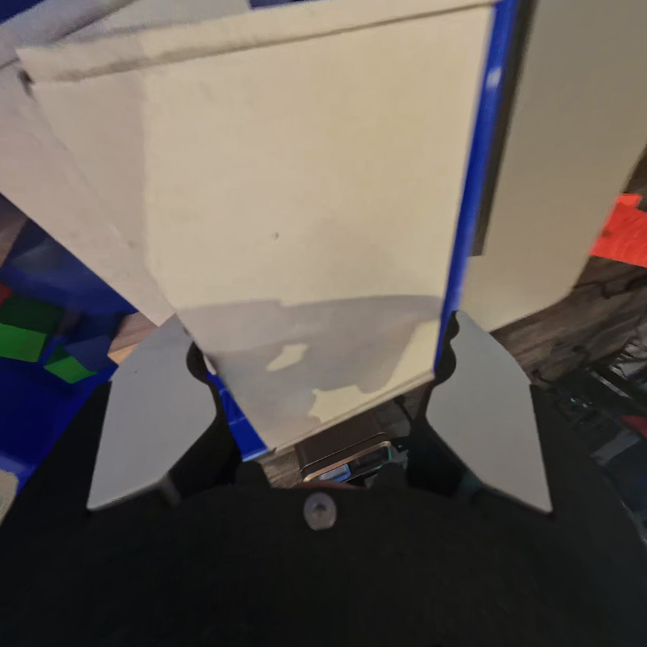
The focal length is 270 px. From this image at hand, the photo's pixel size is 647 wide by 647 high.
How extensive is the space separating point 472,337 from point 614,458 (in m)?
2.778

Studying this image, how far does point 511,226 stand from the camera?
0.258m

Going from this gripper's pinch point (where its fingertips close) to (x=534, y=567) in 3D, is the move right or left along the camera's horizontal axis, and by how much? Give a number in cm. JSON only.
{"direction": "right", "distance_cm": 3.5}

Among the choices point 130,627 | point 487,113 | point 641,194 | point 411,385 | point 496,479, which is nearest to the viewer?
point 130,627

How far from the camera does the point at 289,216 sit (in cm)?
7.9

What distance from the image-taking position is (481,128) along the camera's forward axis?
90 millimetres

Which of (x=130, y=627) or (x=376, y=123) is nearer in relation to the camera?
(x=130, y=627)

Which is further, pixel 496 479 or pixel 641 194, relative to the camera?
pixel 641 194

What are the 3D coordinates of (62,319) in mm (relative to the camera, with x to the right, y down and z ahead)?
(-169, -3, 176)

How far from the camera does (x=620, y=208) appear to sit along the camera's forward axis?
117.4cm

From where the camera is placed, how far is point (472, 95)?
0.255ft

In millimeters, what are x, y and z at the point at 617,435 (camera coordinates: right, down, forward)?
(1970, 753, 1819)

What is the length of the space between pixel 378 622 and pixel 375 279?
0.089m

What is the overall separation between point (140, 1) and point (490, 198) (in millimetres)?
248

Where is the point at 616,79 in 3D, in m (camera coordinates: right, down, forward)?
(0.216, -0.180, 0.200)

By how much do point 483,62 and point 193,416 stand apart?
12.2 cm

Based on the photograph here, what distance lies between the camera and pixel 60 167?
9.5 centimetres

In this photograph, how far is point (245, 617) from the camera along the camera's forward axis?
0.125 ft

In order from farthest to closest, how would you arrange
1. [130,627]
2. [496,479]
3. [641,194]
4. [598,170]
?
[641,194] > [598,170] > [496,479] > [130,627]

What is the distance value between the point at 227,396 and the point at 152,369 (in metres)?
0.116

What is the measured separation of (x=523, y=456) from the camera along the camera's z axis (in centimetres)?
6.2

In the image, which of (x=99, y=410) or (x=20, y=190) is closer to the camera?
(x=99, y=410)

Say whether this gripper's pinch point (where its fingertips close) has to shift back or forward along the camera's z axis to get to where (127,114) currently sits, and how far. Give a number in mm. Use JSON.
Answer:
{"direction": "back", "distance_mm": 89}

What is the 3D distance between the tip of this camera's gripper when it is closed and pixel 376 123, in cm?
8.4

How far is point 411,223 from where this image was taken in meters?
0.095

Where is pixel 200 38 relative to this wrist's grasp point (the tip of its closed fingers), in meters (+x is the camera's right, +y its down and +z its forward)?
(-0.023, -0.044, -0.092)

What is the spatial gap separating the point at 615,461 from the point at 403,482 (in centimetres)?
281.6
